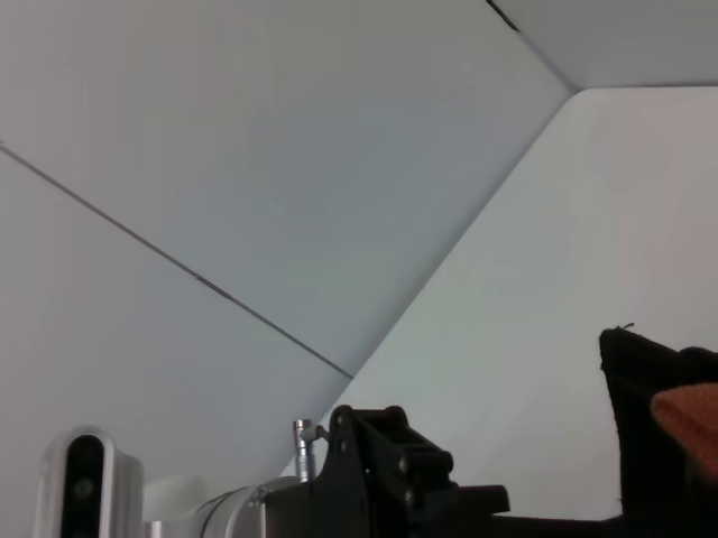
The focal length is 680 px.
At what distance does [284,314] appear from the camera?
2.320 feet

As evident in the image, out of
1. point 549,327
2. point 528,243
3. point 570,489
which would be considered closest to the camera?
point 570,489

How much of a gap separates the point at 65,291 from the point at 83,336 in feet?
0.15

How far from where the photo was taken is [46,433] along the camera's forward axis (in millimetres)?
654

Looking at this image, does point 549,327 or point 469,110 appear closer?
point 549,327

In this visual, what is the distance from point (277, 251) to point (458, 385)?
0.23m

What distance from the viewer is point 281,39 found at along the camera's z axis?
0.63m

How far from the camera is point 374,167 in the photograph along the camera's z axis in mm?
697

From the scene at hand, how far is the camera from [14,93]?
0.58 meters

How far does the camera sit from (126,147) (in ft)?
2.02

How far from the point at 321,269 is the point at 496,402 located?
0.24 m

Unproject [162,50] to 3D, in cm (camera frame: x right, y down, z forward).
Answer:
(-18.0, -19.4, 60.4)

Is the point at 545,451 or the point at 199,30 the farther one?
the point at 199,30

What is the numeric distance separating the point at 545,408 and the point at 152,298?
0.38 m

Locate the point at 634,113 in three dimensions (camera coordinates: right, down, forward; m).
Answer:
(0.250, -0.147, 0.639)

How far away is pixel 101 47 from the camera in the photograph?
1.928ft

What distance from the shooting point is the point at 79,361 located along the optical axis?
648 millimetres

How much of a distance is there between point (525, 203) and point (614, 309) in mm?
212

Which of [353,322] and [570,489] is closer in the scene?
[570,489]

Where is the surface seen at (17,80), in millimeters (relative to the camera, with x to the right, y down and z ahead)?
(-292, -160, 574)

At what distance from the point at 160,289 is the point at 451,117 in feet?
1.12

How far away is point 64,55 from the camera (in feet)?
1.90

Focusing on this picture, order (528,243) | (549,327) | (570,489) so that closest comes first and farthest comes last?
(570,489)
(549,327)
(528,243)
